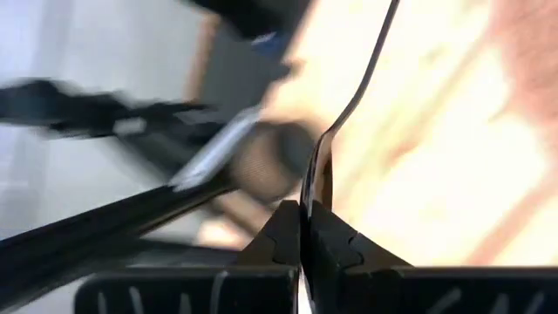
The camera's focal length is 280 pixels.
Roughly how far is the point at 490,202 from the point at 142,145 in the actual scene?
about 19.7 in
How far from the point at 535,158 is the point at 420,260?
about 6.7 in
Give me the direct distance from the point at 256,99 to the point at 199,146.
about 4.5 in
How far away does the point at 420,260 sit from the point where this was shot?
about 14.2 in
Tell me the distance from the viewpoint to the point at 490,202.
about 12.6 in
which one closer to camera, the point at 199,146 or the point at 535,158?
the point at 535,158
Okay, the point at 362,242 versus the point at 142,145: which one's closer to the camera?
the point at 362,242
